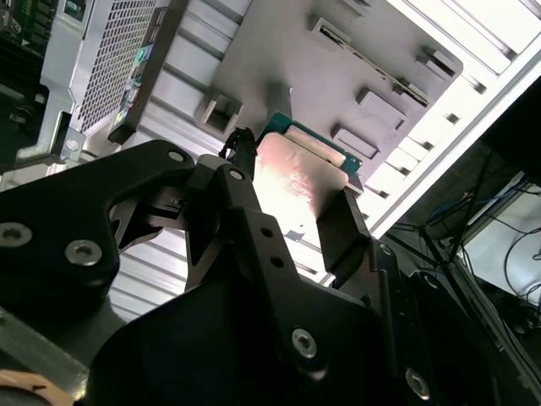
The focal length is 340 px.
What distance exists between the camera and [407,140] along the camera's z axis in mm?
394

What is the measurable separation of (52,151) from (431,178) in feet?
1.323

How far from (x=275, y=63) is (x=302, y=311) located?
0.321 m

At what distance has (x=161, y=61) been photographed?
1.098ft

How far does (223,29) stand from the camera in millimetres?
335

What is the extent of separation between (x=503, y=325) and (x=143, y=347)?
1372 millimetres

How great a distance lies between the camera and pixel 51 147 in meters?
0.239

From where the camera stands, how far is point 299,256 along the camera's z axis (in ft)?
1.613

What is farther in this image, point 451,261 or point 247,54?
point 451,261

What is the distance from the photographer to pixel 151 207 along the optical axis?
10.4cm

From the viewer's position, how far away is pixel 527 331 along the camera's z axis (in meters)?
1.744

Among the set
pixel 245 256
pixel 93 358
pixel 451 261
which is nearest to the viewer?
pixel 93 358

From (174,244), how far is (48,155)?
0.260 m

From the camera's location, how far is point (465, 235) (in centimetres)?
133.3

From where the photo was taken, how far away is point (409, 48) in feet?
1.097

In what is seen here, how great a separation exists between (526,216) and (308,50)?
1360 millimetres

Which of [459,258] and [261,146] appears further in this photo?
[459,258]

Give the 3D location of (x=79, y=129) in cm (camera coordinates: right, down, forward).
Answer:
(-14.4, -5.4, 25.2)

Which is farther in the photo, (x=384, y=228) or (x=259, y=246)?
(x=384, y=228)

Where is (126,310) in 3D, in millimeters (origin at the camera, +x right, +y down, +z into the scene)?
(-239, 185, 557)

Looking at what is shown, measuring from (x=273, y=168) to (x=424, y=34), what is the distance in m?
0.282

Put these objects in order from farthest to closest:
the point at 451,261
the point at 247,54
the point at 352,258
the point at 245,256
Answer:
the point at 451,261 > the point at 247,54 > the point at 352,258 > the point at 245,256

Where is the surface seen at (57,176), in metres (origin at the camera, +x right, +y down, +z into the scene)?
(-0.049, -0.006, 0.077)
